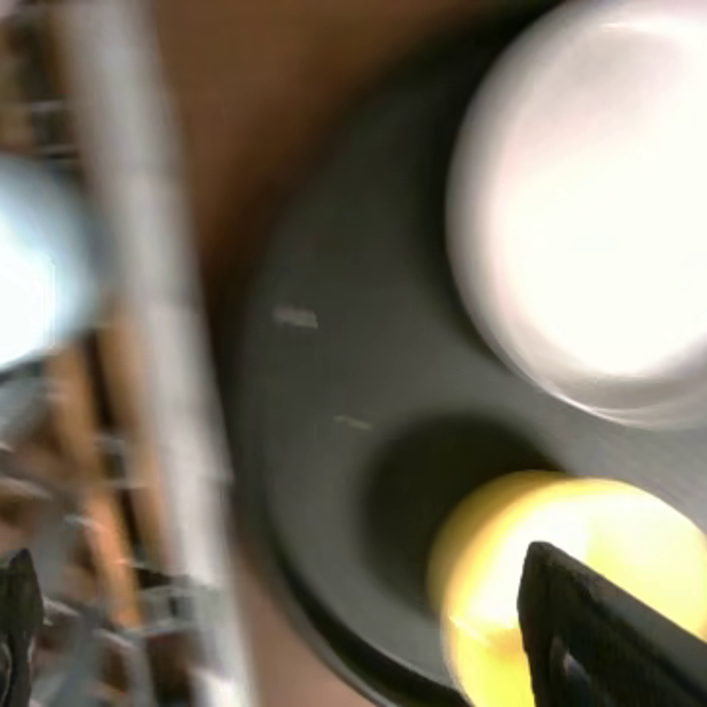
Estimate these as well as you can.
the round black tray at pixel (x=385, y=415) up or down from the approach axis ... Down.
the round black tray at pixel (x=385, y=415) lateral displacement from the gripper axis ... Right by 0.047 m.
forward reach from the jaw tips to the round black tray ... 0.178 m.
